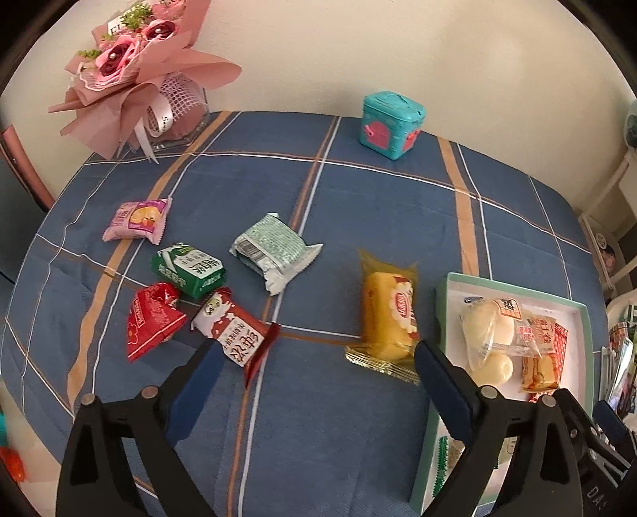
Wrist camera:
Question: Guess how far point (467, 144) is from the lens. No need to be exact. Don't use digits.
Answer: Three hundred seventy-three millimetres

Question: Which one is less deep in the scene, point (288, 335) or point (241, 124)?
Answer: Point (288, 335)

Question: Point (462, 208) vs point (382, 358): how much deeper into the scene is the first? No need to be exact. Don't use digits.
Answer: One hundred ten millimetres

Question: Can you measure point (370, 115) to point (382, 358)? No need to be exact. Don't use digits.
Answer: Three hundred sixteen millimetres

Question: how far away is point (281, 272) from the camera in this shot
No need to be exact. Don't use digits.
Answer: Two hundred twenty-three millimetres

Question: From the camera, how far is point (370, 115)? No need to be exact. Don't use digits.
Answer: Two hundred ninety-two millimetres

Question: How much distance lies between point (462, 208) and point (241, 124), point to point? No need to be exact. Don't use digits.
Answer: Three hundred ninety-nine millimetres

